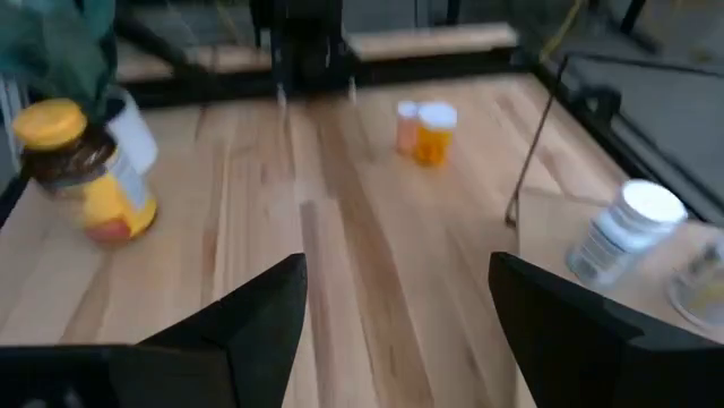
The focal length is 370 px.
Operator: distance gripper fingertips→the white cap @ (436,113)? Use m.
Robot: 0.345 m
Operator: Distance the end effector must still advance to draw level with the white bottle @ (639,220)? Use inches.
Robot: 5.2 in
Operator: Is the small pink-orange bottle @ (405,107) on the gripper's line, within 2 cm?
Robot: Nope
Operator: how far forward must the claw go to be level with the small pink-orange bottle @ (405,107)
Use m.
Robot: 0.356 m
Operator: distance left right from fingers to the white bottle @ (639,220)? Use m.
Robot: 0.172 m right
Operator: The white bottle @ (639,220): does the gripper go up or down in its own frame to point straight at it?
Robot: Down
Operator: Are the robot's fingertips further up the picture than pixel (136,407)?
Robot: Yep
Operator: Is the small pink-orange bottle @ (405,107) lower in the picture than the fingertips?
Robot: Nope
